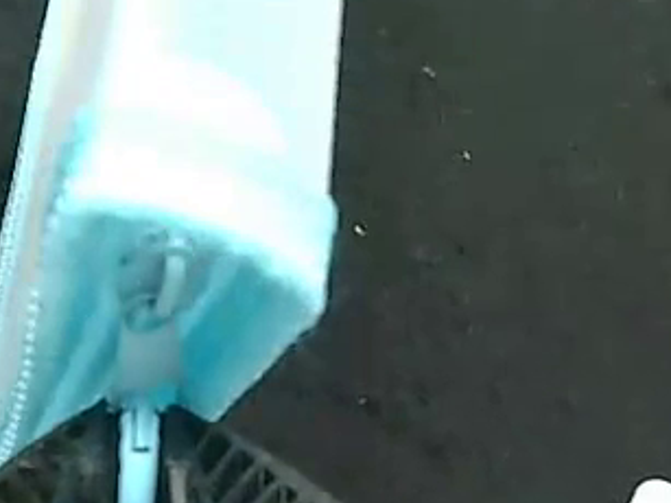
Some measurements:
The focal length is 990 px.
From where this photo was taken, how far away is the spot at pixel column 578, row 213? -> 11.5 in
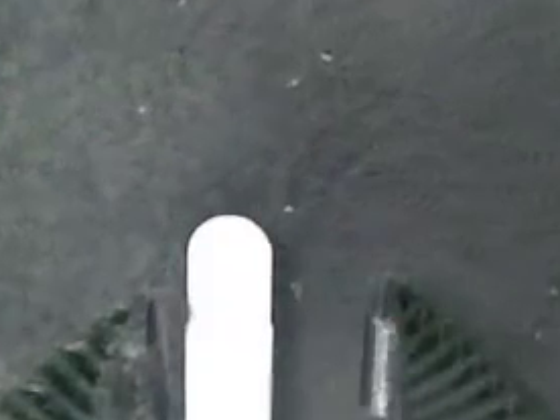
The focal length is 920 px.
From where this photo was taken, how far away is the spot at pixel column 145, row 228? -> 5.2 in
